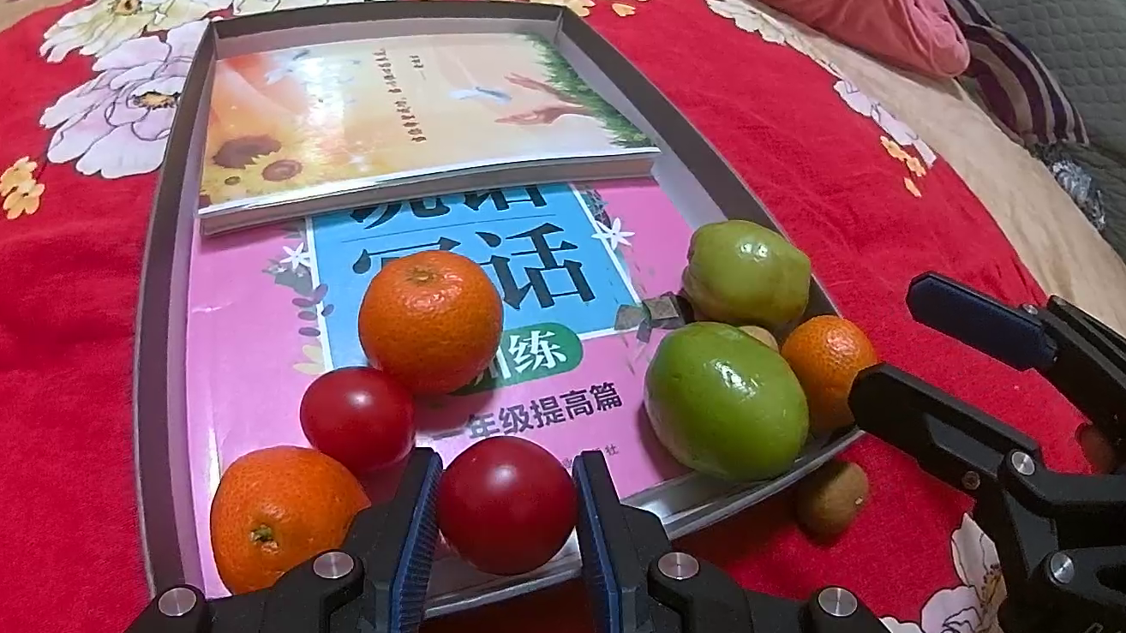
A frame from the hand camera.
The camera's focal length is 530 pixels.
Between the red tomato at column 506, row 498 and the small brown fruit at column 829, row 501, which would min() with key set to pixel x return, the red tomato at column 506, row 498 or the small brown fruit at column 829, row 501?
The red tomato

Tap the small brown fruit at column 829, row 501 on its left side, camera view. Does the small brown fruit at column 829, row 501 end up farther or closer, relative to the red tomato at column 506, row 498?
Farther

